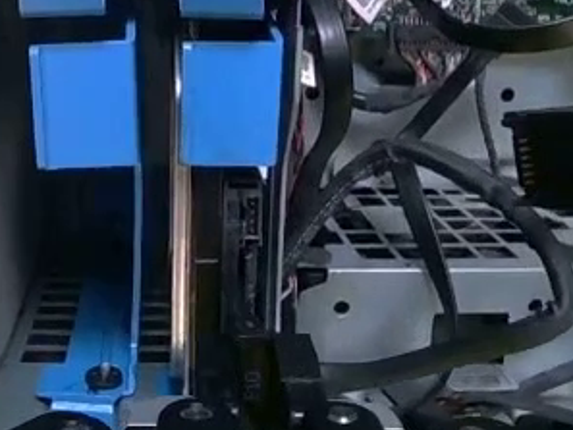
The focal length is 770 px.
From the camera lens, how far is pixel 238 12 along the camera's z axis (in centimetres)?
14.7

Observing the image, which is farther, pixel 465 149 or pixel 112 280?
pixel 465 149

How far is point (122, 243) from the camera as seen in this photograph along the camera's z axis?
0.977ft

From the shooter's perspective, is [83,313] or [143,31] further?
[83,313]

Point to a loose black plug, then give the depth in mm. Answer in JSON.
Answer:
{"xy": [564, 162], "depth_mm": 109}

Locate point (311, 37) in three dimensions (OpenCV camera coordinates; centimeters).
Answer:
(0.6, -4.5, 19.2)

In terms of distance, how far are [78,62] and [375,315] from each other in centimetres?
13.2

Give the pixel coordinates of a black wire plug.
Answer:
(274,380)

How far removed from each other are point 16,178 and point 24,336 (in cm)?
5.0

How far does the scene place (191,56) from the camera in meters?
0.150

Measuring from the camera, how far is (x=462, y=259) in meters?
0.249

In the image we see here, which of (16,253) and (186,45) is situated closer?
(186,45)

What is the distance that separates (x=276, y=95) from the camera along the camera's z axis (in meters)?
0.157

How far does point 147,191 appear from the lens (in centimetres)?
19.8

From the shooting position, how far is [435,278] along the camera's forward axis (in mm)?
236

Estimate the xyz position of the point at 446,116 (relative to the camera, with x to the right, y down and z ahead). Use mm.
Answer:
(65, -41, 320)

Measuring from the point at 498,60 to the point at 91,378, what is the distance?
21.1cm

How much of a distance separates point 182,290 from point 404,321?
92 mm

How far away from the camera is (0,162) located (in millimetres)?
187
